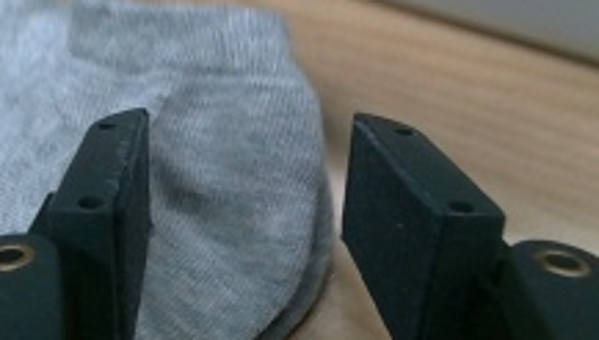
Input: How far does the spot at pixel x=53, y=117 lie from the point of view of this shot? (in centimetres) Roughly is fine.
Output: about 10 cm
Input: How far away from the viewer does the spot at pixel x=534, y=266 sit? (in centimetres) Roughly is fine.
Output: about 7 cm
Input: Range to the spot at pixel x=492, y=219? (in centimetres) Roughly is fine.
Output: about 7 cm
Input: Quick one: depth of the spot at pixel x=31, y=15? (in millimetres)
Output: about 125 mm
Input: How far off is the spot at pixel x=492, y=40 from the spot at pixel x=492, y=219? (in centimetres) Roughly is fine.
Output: about 8 cm
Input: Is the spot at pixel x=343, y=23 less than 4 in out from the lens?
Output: nope
